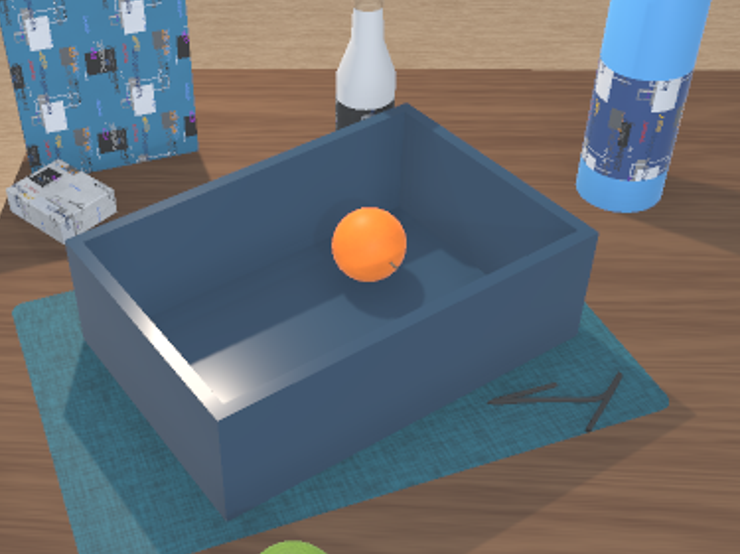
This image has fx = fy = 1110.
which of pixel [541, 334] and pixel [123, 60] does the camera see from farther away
Pixel [123, 60].

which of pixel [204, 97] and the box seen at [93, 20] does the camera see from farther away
Pixel [204, 97].

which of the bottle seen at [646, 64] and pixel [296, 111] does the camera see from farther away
Pixel [296, 111].

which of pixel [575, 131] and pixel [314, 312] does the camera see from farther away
Pixel [575, 131].

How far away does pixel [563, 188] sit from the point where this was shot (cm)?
123.0 cm.

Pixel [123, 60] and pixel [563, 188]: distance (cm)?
49.1 cm.

